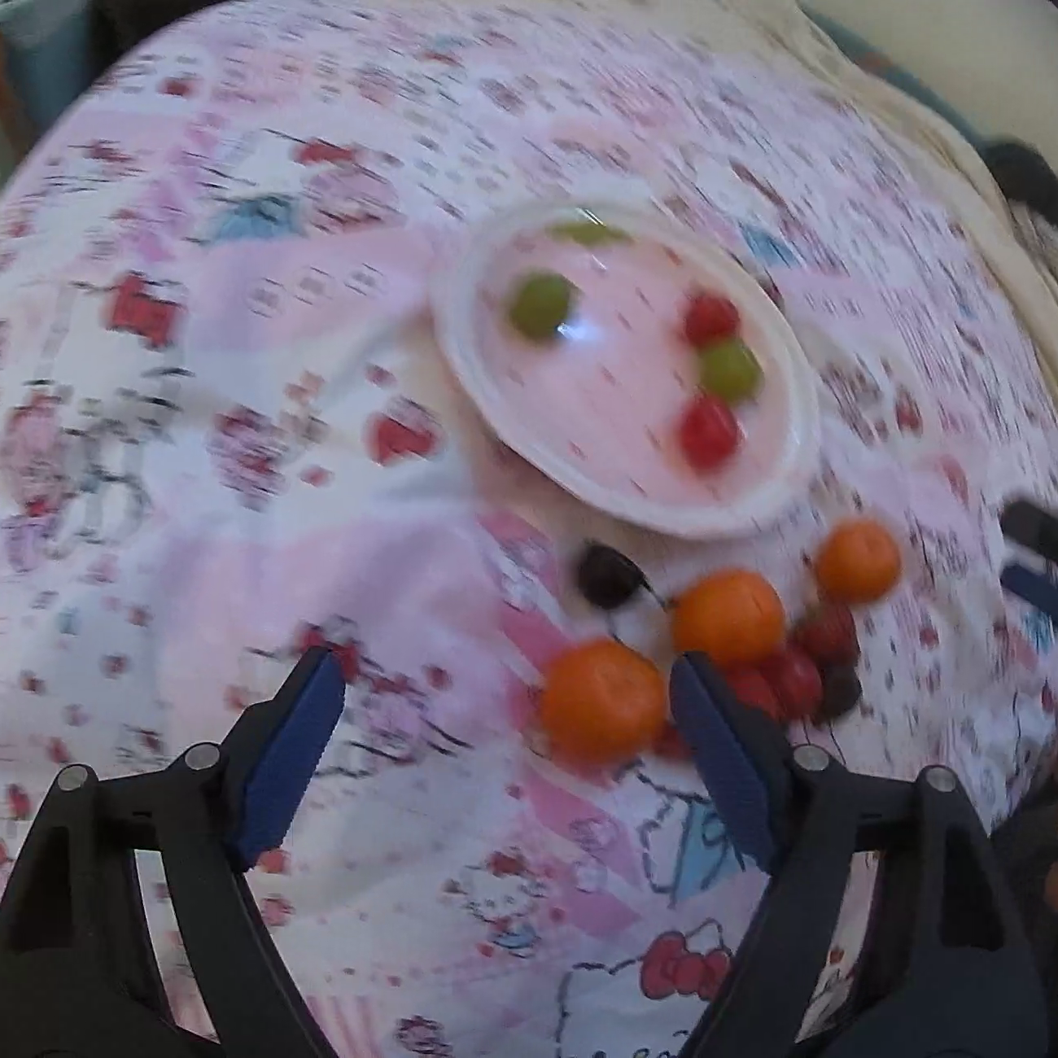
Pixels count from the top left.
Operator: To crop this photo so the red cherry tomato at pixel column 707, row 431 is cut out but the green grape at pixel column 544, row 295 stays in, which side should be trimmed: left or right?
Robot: Right
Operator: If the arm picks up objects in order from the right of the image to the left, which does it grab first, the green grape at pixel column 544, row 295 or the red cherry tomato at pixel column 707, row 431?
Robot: The red cherry tomato
